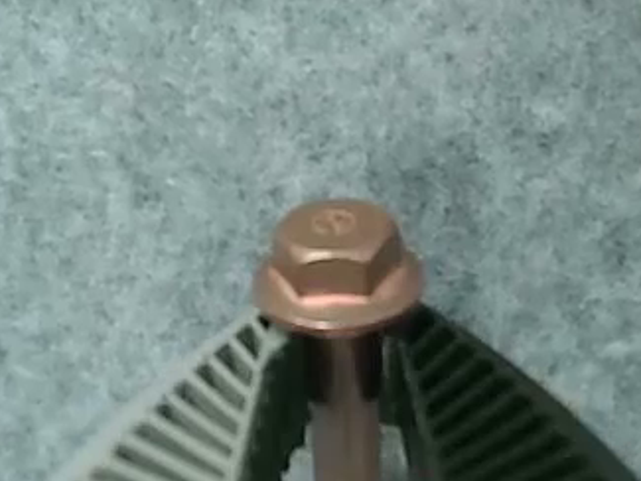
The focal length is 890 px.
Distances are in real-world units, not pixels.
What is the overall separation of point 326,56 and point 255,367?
5.3cm

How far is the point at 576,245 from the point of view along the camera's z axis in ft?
0.452

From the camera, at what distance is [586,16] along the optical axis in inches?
5.34

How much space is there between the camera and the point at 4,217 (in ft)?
0.466

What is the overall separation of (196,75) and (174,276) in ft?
0.102

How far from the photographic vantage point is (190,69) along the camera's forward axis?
13.9 centimetres

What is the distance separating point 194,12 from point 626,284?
0.262 ft

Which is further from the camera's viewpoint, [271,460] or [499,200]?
[499,200]

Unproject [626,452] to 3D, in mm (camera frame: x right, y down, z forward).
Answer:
(49, 34, 139)

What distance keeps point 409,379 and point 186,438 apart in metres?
0.027

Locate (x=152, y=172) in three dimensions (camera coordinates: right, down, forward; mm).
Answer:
(-26, -11, 141)

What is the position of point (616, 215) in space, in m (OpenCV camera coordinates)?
(0.047, -0.004, 0.137)

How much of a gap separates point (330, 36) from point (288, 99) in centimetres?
1.2

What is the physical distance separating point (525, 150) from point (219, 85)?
0.160ft

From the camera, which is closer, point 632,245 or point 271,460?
point 271,460

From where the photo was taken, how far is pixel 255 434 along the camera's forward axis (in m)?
0.101

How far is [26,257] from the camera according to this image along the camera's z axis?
0.467ft

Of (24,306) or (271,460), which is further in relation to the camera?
(24,306)

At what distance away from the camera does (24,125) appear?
0.463 feet

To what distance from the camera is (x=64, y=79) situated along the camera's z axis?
0.461ft

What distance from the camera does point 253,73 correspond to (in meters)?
0.139
